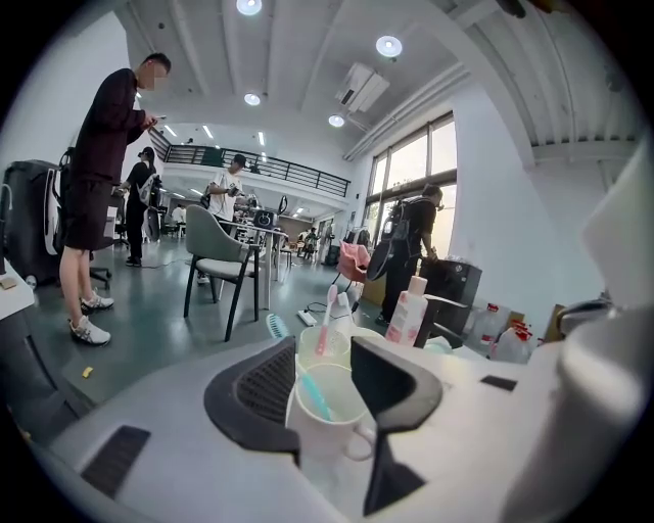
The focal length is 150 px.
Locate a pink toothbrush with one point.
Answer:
(327, 310)

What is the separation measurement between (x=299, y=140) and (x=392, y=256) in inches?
249.66

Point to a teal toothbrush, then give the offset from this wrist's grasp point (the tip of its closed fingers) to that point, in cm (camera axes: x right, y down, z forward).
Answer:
[313, 391], offset (-2.1, 8.1, 2.2)

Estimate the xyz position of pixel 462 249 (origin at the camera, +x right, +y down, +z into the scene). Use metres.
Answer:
(2.157, -0.187, 1.981)

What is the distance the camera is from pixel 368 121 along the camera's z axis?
4.194 metres

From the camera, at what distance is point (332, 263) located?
563.3 centimetres

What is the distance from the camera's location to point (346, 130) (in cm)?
496.7

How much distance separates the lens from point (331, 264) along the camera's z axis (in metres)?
5.633

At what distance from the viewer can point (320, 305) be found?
5.962ft

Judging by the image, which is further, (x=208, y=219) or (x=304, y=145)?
(x=304, y=145)

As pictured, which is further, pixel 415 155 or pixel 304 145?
pixel 304 145

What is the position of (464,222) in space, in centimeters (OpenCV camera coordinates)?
(223.8, -63.8, 197.3)

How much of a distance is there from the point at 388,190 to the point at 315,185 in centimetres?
307.3

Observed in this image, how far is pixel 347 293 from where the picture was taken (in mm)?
2564

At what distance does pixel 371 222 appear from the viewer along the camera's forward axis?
16.459 feet

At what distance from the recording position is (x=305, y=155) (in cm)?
552.7

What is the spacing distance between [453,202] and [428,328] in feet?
11.129

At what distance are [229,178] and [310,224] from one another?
5.143 meters

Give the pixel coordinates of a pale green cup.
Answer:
[329,422]

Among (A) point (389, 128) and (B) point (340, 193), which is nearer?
(A) point (389, 128)
